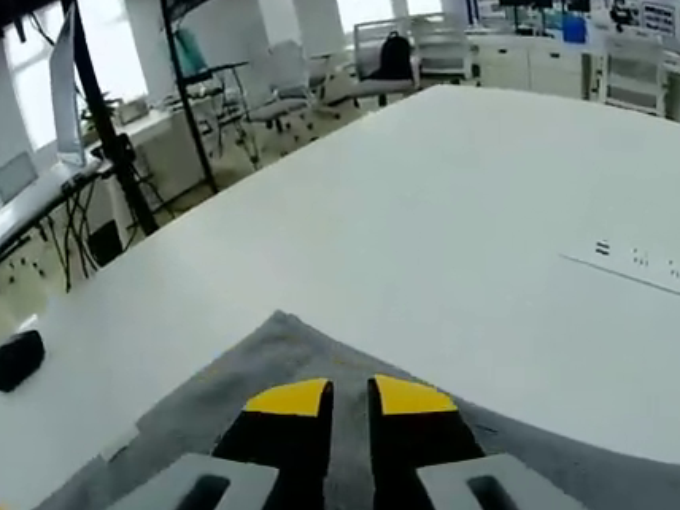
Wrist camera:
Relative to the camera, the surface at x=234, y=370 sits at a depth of 0.223 m.
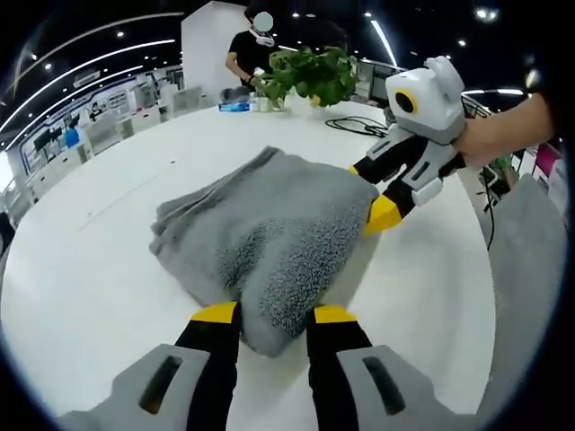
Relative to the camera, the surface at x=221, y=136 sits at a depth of 0.447 m.
